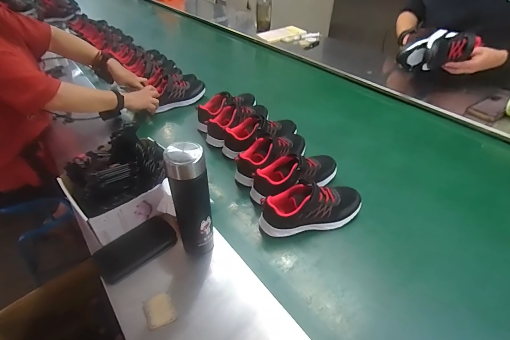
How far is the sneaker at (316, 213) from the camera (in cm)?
62.6
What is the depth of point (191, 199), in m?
0.496
